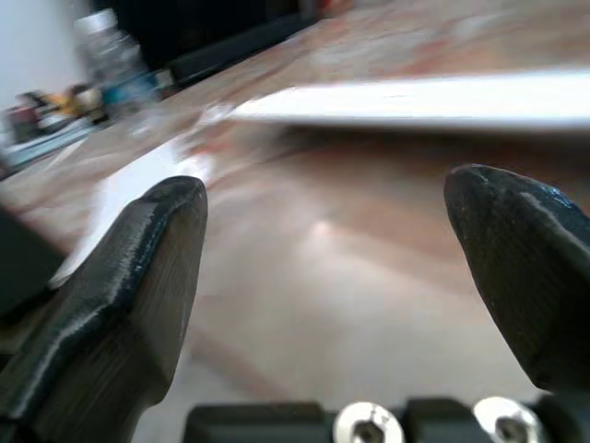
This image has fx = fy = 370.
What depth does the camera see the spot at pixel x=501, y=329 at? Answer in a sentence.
The z-distance from the camera to the spot at pixel x=501, y=329 is 0.079 meters.
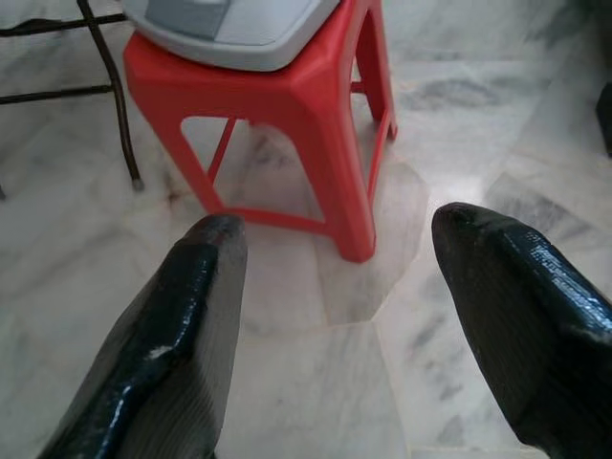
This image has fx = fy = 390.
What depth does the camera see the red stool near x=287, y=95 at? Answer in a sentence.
The z-distance from the camera to the red stool near x=287, y=95 is 0.387 meters.
